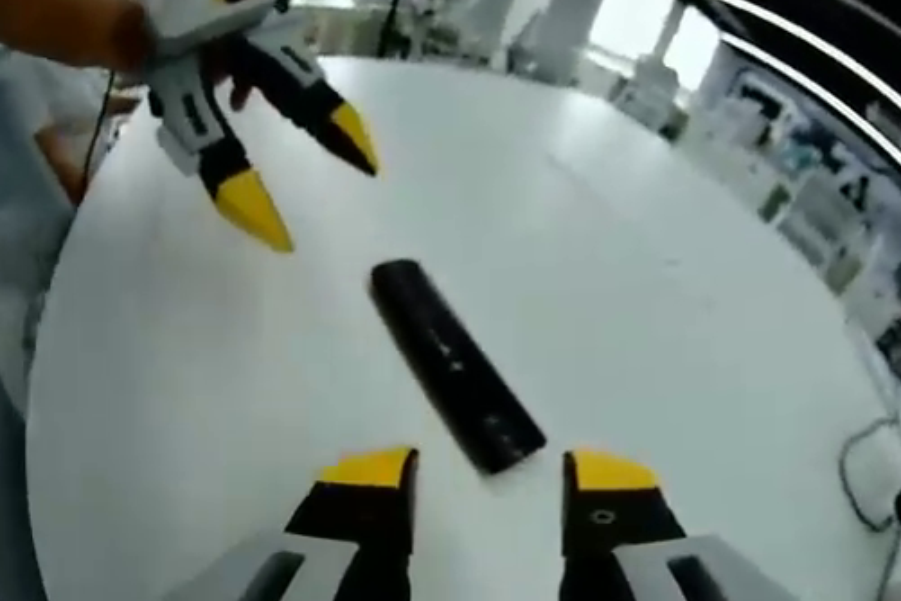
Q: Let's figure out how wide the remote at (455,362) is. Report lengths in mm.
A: 38
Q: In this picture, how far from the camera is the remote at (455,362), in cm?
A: 20.5
